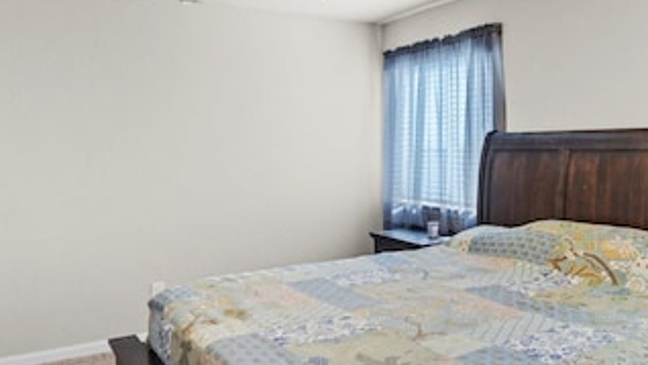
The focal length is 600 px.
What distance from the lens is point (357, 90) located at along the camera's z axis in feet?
17.3

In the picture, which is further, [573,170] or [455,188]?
[455,188]

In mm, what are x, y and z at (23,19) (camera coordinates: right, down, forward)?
(-1887, -1057, 4118)

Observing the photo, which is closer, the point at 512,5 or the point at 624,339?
the point at 624,339

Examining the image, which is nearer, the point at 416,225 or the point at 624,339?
the point at 624,339

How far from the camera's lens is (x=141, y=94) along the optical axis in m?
4.46

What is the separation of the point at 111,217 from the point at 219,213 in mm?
745

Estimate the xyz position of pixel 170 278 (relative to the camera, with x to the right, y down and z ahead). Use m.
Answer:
(-1.08, 0.68, 4.62)

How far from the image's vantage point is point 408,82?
194 inches

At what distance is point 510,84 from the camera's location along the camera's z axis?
393 cm

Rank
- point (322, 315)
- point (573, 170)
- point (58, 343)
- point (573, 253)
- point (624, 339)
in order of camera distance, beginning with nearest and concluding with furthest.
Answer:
point (624, 339) → point (322, 315) → point (573, 253) → point (573, 170) → point (58, 343)

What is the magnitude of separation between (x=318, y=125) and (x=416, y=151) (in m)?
0.87

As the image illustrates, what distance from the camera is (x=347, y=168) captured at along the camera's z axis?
17.3ft

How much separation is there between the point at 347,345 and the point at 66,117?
305 centimetres

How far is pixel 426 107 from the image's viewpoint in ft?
15.4

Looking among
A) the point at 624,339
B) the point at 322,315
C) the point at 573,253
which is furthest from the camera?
the point at 573,253

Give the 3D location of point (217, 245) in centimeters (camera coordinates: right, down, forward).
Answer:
(-78, 47, 477)

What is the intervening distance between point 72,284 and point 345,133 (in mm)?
2324

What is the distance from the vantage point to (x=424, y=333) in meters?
2.04

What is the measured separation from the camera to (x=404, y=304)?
2.41 m

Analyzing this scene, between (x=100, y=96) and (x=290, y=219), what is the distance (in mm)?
1680

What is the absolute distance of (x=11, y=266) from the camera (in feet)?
13.7

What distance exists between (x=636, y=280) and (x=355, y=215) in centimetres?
307
